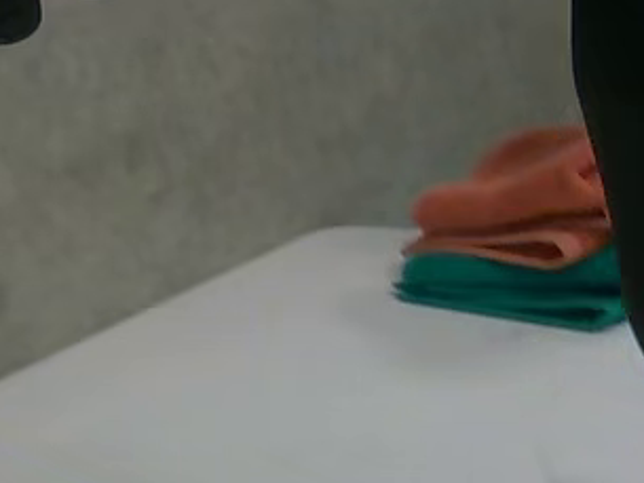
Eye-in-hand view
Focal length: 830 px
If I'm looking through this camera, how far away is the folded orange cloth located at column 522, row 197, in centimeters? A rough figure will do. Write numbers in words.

sixty-four centimetres

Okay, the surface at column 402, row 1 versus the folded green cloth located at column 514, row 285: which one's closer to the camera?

the folded green cloth located at column 514, row 285

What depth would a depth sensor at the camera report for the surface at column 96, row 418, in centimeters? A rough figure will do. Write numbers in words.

sixty centimetres

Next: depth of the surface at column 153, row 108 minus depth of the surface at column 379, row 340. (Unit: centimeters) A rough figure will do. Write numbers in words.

nineteen centimetres

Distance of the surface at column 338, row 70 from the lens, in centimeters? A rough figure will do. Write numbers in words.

one hundred five centimetres

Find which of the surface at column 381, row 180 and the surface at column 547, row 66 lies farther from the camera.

the surface at column 547, row 66

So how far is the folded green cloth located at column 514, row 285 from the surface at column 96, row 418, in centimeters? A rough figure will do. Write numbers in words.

thirty-three centimetres

